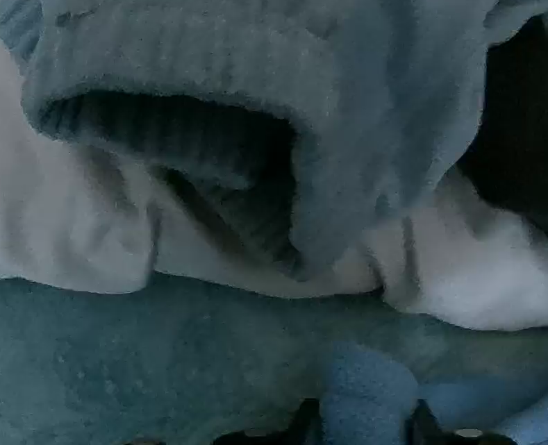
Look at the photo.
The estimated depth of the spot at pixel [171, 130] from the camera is 0.11 meters.
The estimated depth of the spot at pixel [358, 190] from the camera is 0.13 meters.
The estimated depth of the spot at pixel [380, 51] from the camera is 0.12 meters.
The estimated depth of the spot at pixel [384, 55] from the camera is 0.12 meters.
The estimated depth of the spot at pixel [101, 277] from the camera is 0.16 meters.
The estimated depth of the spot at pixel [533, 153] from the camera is 0.16 meters.
